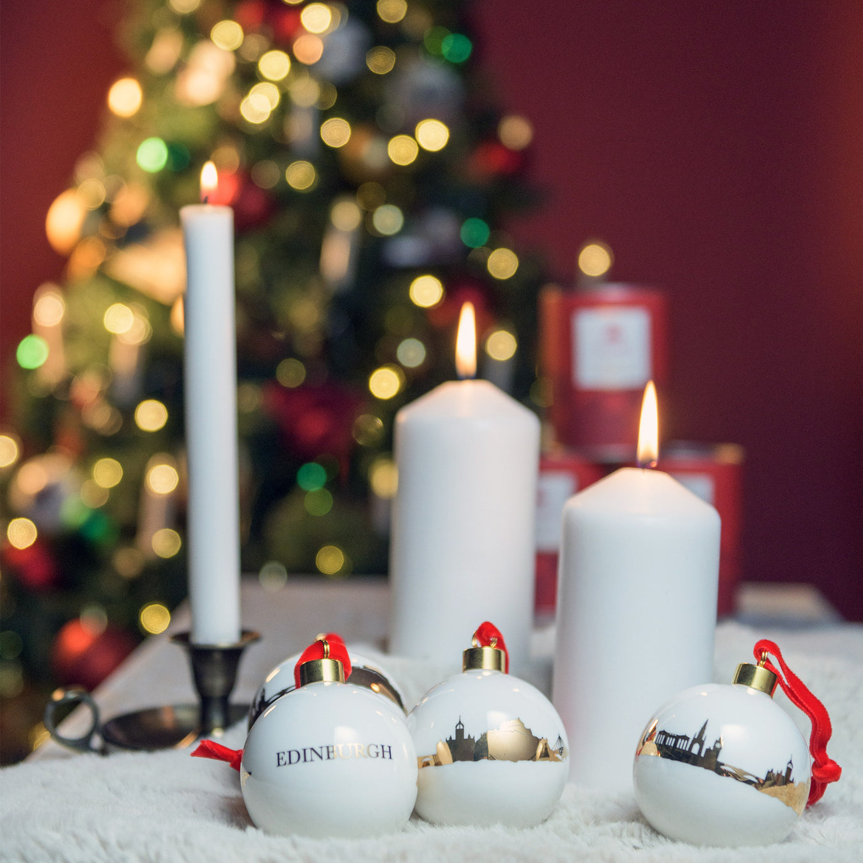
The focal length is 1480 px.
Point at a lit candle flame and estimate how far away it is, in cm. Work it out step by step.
Pixel: (649, 429)
Edges: (647, 467), (650, 381)
Size in pixels = sqrt((650 - 647)^2 + (467 - 381)^2) = 86 px
Real size ≈ 4.1 cm
Distance from the camera = focal length * real size / size in pixels = 1480 * 4.1 / 86 = 70.6 cm
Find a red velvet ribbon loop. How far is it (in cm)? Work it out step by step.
Pixel: (811, 711)
Edges: (766, 638), (830, 782)
Size in pixels = sqrt((830 - 766)^2 + (782 - 638)^2) = 158 px
Real size ≈ 6.8 cm
Distance from the camera = focal length * real size / size in pixels = 1480 * 6.8 / 158 = 63.7 cm
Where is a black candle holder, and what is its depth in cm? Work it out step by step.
Pixel: (165, 716)
Edges: (59, 742), (259, 637)
Size in pixels = sqrt((259 - 59)^2 + (742 - 637)^2) = 226 px
Real size ≈ 11.6 cm
Distance from the camera = focal length * real size / size in pixels = 1480 * 11.6 / 226 = 76.0 cm
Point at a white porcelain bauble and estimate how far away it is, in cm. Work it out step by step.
Pixel: (330, 764)
Edges: (240, 768), (416, 763)
Size in pixels = sqrt((416 - 240)^2 + (768 - 763)^2) = 176 px
Real size ≈ 7.0 cm
Distance from the camera = focal length * real size / size in pixels = 1480 * 7.0 / 176 = 58.9 cm
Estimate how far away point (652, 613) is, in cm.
68.2
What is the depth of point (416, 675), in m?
0.778
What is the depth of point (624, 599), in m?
0.683
